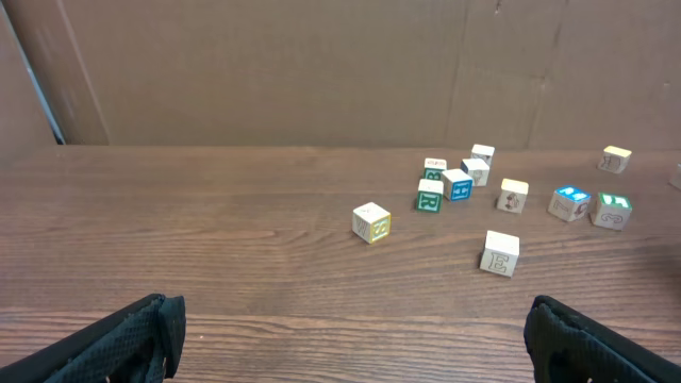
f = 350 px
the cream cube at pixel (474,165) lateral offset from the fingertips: Right 7.4 in.
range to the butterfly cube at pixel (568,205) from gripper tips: 16.5 in.
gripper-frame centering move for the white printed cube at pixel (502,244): Right 6.2 in, down 4.8 in.
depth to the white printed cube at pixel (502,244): 13.2 in.
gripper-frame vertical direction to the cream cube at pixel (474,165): Down.
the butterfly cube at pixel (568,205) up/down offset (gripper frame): Down 4.9 in.
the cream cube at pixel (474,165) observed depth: 19.3 in.
